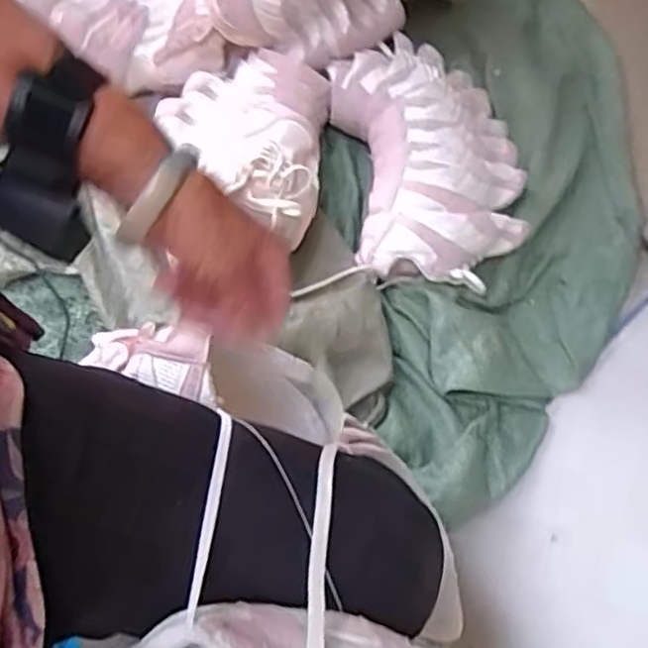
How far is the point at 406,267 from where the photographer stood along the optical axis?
0.85 meters

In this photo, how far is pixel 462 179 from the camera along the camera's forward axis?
0.86 metres

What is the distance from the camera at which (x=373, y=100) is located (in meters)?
0.94

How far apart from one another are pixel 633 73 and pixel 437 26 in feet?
1.39

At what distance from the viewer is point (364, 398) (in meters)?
0.79

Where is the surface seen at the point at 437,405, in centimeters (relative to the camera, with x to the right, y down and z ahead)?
(13.7, 9.9, 81.9)

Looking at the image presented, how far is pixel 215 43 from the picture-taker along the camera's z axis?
97.8 cm

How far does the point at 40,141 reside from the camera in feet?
1.12

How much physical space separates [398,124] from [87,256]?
1.445ft

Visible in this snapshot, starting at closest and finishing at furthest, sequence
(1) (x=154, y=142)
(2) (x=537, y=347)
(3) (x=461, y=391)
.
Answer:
(1) (x=154, y=142), (3) (x=461, y=391), (2) (x=537, y=347)

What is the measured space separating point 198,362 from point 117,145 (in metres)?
0.17

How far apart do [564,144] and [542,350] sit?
352mm

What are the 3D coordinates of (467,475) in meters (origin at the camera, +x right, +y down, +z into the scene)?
(0.159, 0.168, 0.755)

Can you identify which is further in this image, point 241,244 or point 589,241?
point 589,241

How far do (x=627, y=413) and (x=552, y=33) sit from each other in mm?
691

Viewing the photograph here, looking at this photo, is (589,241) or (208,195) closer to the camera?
(208,195)

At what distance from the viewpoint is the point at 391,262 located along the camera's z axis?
828mm

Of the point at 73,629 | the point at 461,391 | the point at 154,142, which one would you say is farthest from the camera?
the point at 461,391

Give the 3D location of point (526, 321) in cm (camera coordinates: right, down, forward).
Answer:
(26.4, -0.3, 88.4)

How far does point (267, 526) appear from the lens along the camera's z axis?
371mm

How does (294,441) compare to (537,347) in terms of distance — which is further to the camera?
(537,347)

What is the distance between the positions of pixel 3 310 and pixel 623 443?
0.71 meters

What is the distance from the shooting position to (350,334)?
77.7cm
